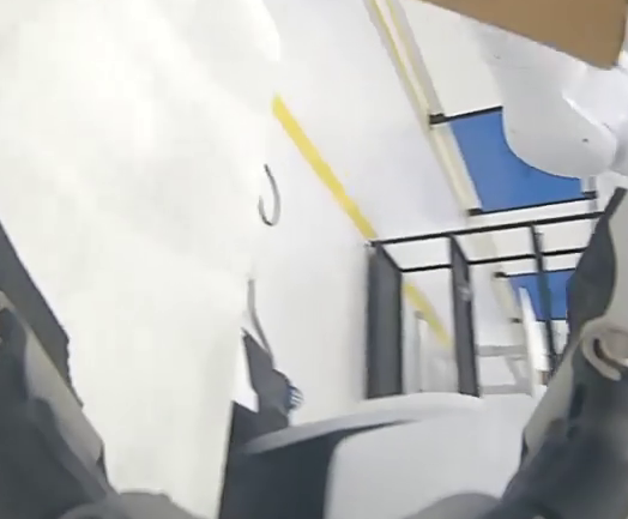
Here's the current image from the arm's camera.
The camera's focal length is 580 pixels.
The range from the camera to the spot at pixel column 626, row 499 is 2.7 inches.
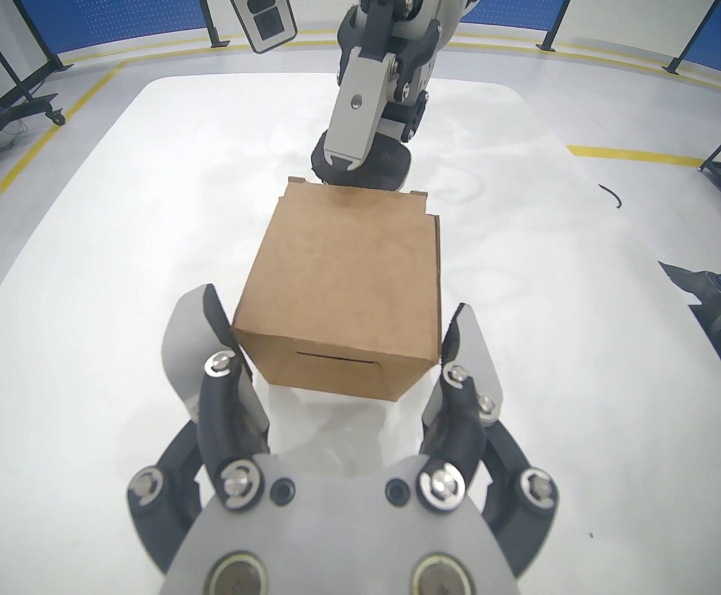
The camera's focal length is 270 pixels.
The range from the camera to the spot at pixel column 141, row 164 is 11.1 inches.
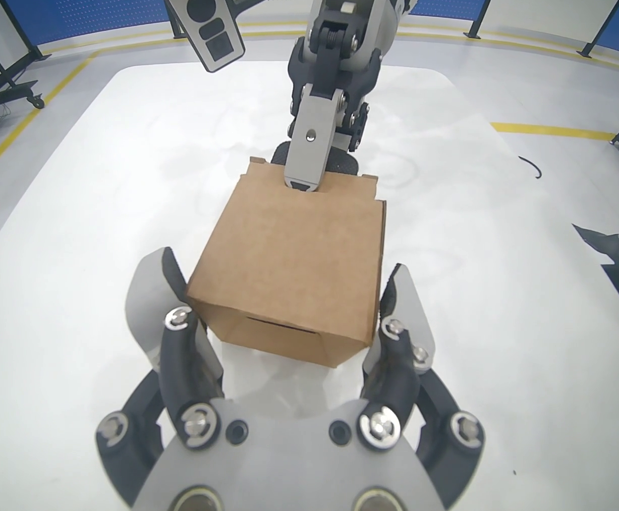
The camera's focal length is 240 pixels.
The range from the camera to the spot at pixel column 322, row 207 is 5.0 inches.
